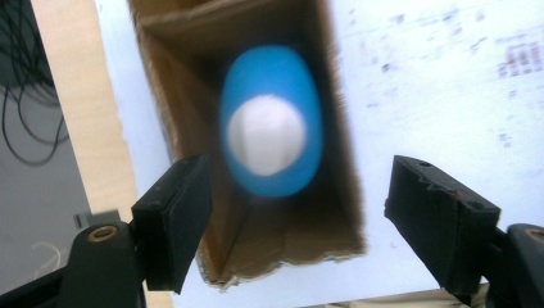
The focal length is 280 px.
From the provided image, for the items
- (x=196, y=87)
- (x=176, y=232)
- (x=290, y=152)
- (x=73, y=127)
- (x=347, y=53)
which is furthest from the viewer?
(x=73, y=127)

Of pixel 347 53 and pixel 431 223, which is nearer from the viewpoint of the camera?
pixel 431 223

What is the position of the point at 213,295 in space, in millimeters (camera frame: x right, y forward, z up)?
(-73, 345, -176)

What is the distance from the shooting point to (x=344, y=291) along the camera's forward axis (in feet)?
1.08

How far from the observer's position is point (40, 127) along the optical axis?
104.2 cm

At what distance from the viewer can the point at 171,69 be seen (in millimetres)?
171

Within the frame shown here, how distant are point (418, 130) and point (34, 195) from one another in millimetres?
1362

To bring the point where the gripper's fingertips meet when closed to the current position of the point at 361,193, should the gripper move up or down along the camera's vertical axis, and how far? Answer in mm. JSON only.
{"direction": "down", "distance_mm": 36}

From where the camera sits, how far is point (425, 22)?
0.937 feet

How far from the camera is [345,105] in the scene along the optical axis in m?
0.30

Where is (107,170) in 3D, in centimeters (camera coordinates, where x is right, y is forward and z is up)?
(-21.0, 35.3, -2.0)

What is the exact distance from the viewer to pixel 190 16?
14.8 centimetres

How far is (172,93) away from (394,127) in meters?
0.23

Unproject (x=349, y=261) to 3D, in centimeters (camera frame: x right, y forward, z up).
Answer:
(9.0, 32.5, -12.5)

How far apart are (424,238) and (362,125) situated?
23.4 cm

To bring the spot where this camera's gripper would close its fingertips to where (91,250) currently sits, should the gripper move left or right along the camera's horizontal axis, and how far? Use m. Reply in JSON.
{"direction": "left", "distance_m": 0.049}

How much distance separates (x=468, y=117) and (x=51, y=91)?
1.26 meters

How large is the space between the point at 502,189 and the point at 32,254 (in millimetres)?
1512

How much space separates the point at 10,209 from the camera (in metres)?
1.10

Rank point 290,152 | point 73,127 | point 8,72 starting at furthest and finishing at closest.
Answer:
1. point 8,72
2. point 73,127
3. point 290,152

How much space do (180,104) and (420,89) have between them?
0.815 feet

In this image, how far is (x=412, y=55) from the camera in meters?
0.29

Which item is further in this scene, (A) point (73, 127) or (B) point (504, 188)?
(A) point (73, 127)

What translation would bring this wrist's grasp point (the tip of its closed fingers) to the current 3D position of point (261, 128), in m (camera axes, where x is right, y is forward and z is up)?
(-0.015, 0.016, 0.019)

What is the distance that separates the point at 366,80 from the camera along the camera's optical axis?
0.30 m

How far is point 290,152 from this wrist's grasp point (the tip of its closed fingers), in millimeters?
20

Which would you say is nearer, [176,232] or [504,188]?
[176,232]
